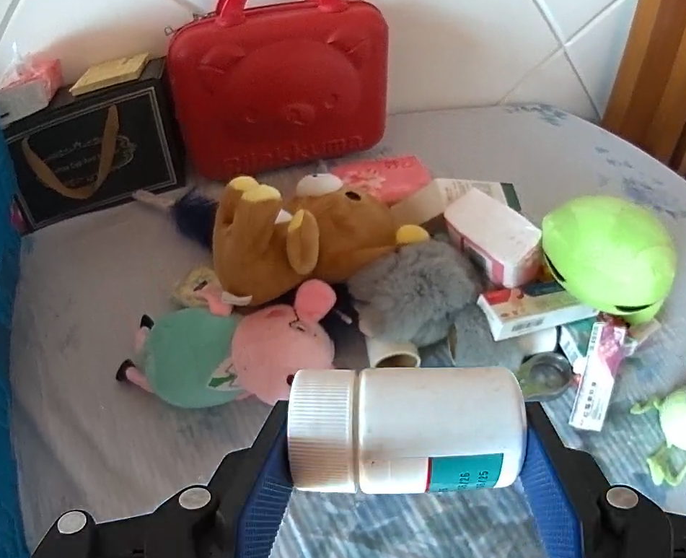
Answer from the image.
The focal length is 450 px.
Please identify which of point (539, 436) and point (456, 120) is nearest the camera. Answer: point (539, 436)
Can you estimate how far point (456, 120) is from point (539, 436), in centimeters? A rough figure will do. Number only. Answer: 77
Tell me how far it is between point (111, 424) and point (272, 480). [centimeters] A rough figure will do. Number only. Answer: 37
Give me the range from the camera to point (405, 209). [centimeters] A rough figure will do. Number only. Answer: 46
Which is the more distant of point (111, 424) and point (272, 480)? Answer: point (111, 424)
